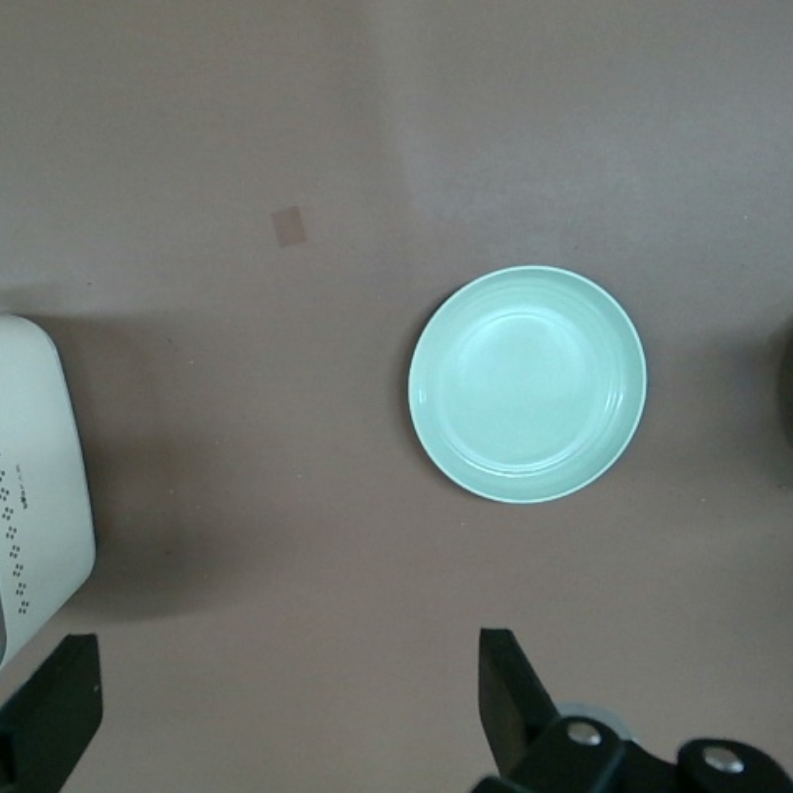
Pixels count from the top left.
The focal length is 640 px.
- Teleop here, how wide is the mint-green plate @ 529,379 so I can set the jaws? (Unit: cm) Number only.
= 19.9
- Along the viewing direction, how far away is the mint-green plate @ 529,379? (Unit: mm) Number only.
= 550
